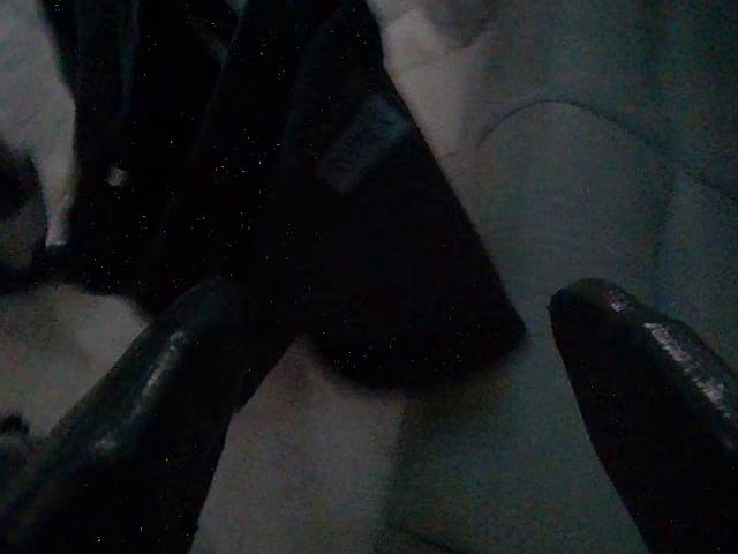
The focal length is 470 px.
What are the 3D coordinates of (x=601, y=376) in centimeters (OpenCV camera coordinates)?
(4.3, 1.9, 8.3)

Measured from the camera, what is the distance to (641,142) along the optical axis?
533 millimetres

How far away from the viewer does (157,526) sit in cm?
6.0

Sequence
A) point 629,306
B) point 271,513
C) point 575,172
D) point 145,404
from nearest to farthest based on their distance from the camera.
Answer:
point 145,404 < point 629,306 < point 575,172 < point 271,513

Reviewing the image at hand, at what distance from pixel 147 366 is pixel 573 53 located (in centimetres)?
66.3

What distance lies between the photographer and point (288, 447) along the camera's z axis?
2.216ft

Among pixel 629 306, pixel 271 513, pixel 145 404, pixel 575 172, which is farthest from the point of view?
pixel 271 513

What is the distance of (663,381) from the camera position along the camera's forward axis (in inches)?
2.60

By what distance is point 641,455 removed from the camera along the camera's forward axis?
0.240ft

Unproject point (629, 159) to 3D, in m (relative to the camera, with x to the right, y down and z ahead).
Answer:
(0.298, -0.127, 0.517)

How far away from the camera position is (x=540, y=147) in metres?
0.542

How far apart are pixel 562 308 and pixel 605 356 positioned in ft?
0.057

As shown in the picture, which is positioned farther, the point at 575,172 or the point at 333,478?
the point at 333,478

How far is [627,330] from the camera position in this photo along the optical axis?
7.5 centimetres

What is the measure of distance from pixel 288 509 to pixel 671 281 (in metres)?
0.573

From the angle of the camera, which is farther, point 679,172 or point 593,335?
point 679,172

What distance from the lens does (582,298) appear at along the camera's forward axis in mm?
89

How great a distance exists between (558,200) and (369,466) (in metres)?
0.473

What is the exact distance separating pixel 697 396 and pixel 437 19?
47.07 inches

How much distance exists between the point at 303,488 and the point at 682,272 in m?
0.567

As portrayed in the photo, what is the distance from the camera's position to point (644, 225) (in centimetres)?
49.7

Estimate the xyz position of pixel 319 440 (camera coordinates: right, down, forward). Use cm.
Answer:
(-7.0, 25.3, 69.1)

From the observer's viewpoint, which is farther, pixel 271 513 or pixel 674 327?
pixel 271 513
